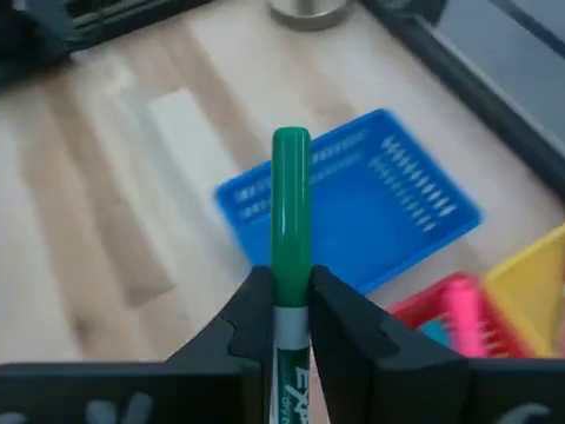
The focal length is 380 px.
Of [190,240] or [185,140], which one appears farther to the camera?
[185,140]

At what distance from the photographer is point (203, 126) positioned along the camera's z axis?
36.0 centimetres

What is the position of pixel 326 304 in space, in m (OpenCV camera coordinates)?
(0.009, 0.020, 0.082)

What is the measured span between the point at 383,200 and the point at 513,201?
0.113m

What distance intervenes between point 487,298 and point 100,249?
283 millimetres

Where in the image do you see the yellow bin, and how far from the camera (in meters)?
(540, 290), 0.303 meters

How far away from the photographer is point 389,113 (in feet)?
0.987

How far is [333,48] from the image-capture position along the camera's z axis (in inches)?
16.19

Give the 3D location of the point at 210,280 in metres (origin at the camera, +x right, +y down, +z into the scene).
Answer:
(-0.057, 0.054, 0.296)

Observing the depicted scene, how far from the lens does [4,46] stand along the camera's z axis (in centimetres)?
35.1

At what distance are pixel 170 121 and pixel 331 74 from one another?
0.558 ft

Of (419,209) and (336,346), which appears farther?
(419,209)

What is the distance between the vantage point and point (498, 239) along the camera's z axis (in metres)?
0.324

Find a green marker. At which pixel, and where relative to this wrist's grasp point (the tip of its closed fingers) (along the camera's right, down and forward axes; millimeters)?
(290, 201), offset (0, -22, -10)

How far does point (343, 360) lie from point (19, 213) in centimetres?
33.9

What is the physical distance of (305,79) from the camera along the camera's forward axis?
1.285 feet

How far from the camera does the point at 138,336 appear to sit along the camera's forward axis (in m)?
0.275

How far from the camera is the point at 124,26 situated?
0.406m

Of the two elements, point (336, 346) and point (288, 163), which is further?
point (288, 163)
